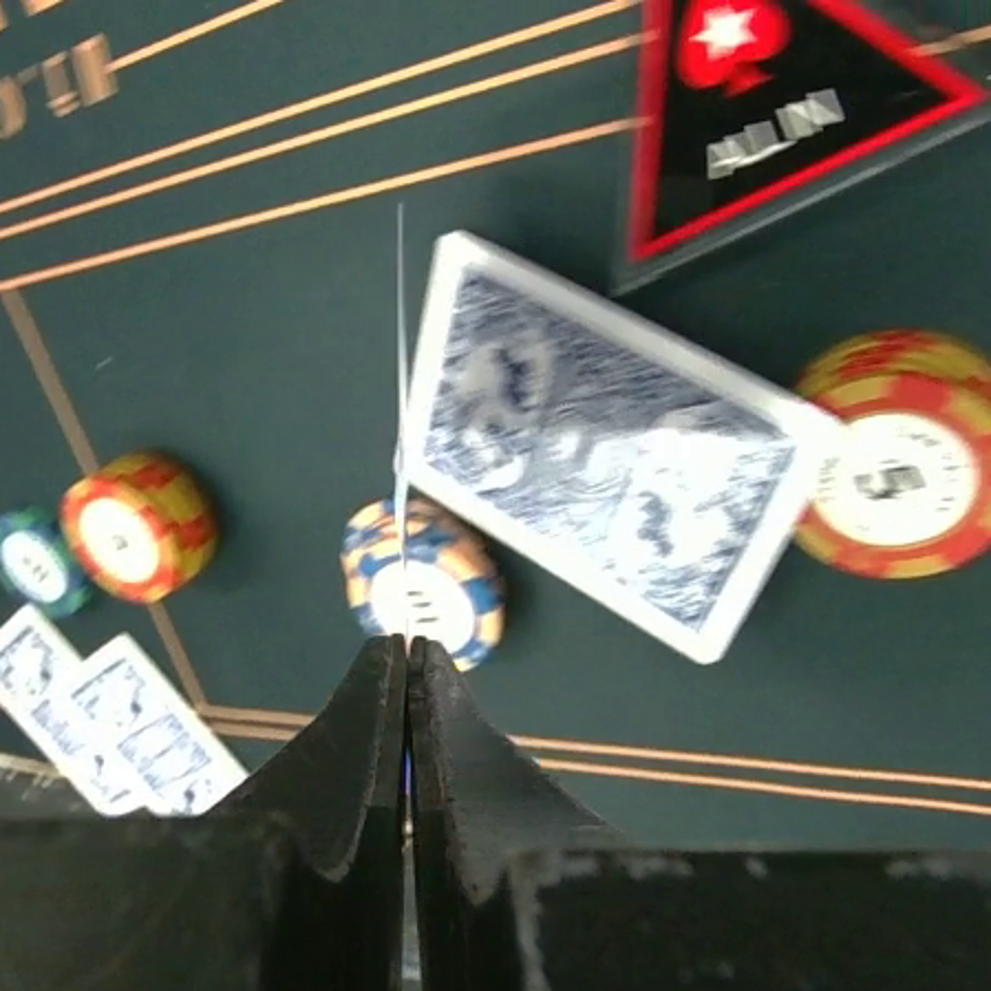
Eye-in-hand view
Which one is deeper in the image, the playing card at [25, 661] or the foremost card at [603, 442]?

the playing card

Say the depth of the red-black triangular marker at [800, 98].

Roughly 15.0 cm.

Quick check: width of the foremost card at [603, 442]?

8.6 cm wide.

